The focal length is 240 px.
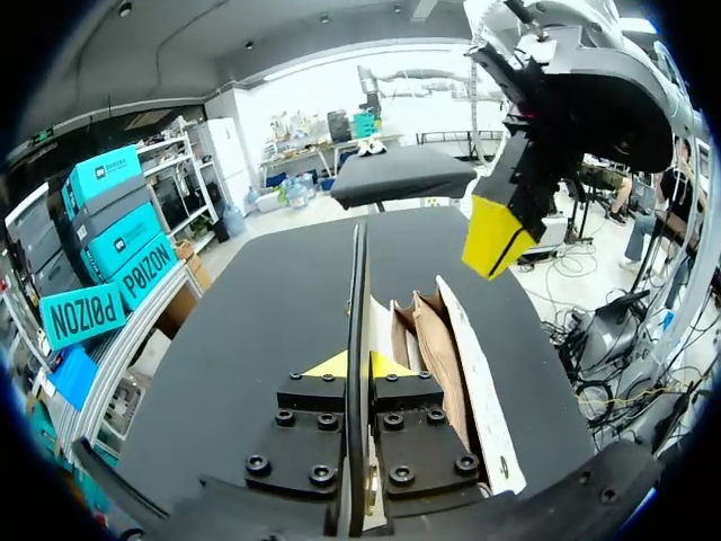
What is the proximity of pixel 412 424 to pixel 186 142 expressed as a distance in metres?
4.009

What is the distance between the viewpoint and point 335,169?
427.2 centimetres

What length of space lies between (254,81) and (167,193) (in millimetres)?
3189

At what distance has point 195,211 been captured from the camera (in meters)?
2.872

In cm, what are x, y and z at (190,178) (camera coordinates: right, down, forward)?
(-262.0, -138.8, 282.2)

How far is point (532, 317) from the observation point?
11.15 inches

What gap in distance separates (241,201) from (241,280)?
12.814ft

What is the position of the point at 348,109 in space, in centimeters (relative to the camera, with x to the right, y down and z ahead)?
(-23.2, -321.3, 407.4)

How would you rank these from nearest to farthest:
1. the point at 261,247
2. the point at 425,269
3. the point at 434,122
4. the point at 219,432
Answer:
the point at 219,432
the point at 425,269
the point at 261,247
the point at 434,122

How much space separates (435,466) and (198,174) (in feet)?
13.016

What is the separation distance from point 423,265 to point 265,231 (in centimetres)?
310.8

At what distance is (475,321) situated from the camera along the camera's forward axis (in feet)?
1.014

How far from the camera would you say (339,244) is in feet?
1.933

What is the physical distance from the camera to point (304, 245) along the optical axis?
624 mm

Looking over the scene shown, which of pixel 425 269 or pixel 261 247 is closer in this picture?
pixel 425 269

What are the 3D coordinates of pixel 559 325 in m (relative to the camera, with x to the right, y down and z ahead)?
(1.151, 0.329, 0.991)

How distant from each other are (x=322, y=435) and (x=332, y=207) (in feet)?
11.140

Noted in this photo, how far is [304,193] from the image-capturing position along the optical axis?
362.6 centimetres

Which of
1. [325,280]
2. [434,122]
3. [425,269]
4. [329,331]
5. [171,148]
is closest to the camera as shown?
[329,331]

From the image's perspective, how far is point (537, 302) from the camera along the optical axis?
1.185 m

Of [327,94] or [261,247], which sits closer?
[261,247]

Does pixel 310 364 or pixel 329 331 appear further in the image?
pixel 329 331

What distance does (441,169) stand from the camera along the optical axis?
1044 millimetres
